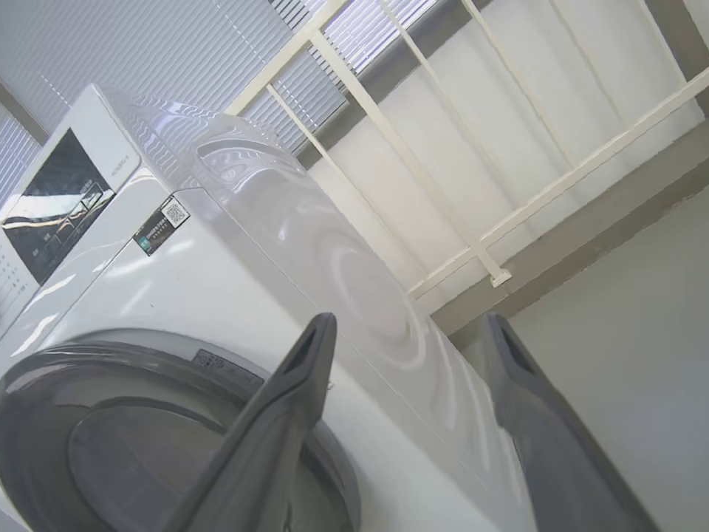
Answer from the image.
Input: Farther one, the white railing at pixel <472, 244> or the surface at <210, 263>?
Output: Measured from the camera, the farther of the white railing at pixel <472, 244> and the surface at <210, 263> is the white railing at pixel <472, 244>.
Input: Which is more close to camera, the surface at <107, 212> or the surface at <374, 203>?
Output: Comparing the surface at <107, 212> and the surface at <374, 203>, the smaller distance from the camera belongs to the surface at <107, 212>.
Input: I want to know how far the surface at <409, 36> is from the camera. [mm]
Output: From where the picture was taken, the surface at <409, 36> is about 1021 mm away.
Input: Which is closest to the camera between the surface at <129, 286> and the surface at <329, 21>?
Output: Checking the surface at <129, 286> against the surface at <329, 21>, the one with less depth is the surface at <129, 286>.
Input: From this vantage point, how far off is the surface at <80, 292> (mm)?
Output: From where the picture was taken, the surface at <80, 292> is about 396 mm away.
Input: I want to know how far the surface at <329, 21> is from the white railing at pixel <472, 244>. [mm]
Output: The vector from the surface at <329, 21> to the white railing at pixel <472, 244> has a length of 755 mm.
